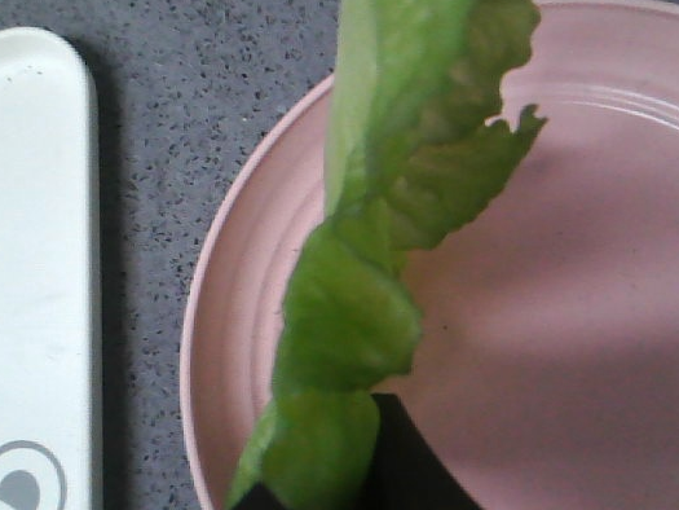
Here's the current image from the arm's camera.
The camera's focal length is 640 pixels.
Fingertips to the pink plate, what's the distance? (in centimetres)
about 8.4cm
